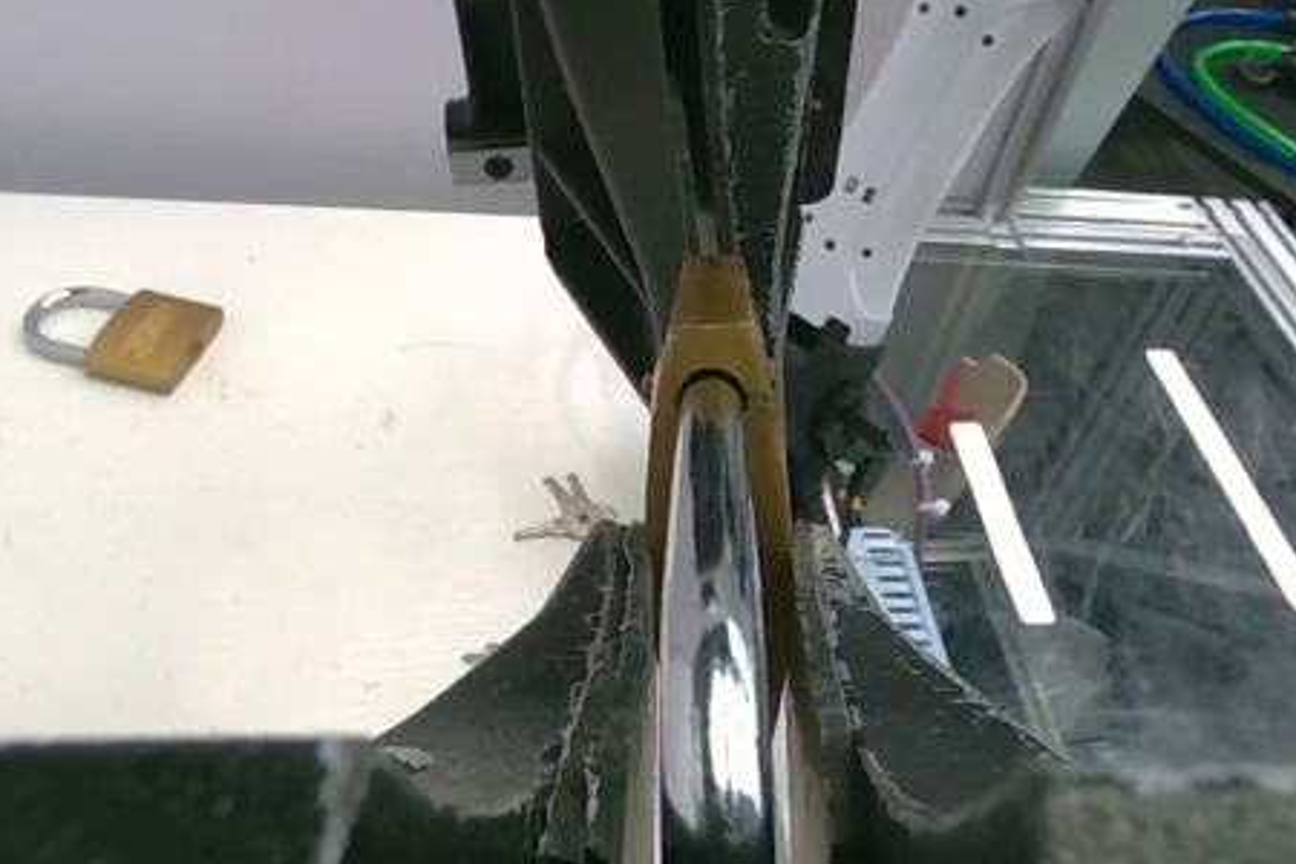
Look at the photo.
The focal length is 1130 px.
Operator: After a 180-degree roll of the camera about its lens axis, is the small silver key at [571, 505] pictured to the right or left of the padlock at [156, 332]?
Robot: left
Operator: With image rows numbered from the top starting at zero, is the row number of the padlock larger than that of the small silver key at [571, 505]?
Robot: no
Operator: A mislabeled point sits on the small silver key at [571, 505] although it was supposed to mark the padlock. Is the mistake an offset to the right or left?
Robot: right
Operator: Scanning the photo bottom row first and moving up, which gets encountered earlier, the padlock or the small silver key at [571, 505]?
Robot: the small silver key
